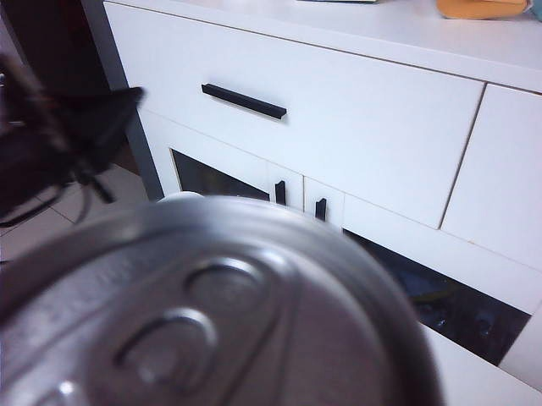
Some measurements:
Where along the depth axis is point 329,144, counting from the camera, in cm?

around 50.9 cm

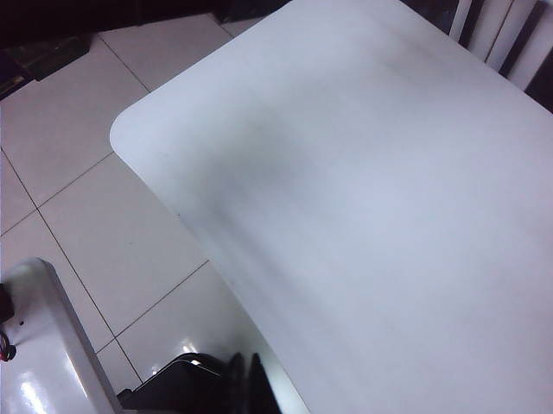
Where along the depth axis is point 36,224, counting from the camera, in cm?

around 143.7 cm

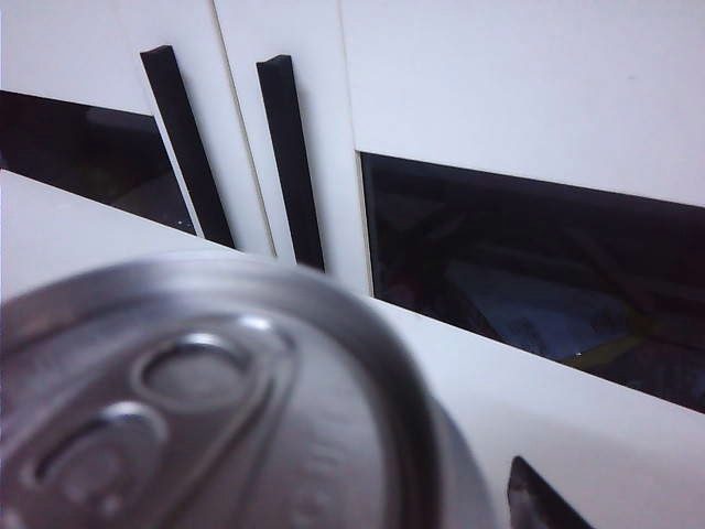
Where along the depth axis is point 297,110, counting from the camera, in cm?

around 24.3 cm

